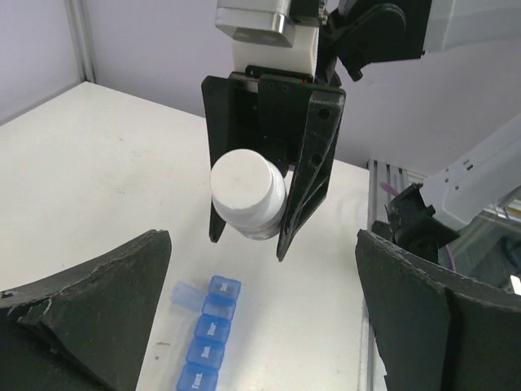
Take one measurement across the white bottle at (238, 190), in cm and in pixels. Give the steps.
Physical size ≈ 5.4 cm
Edge pixels: (210, 184), (285, 202)
Size in the image = √((285 − 210)² + (202 − 184)²) = 77 px
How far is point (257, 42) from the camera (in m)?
0.210
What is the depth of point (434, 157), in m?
0.700
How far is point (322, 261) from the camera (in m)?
0.496
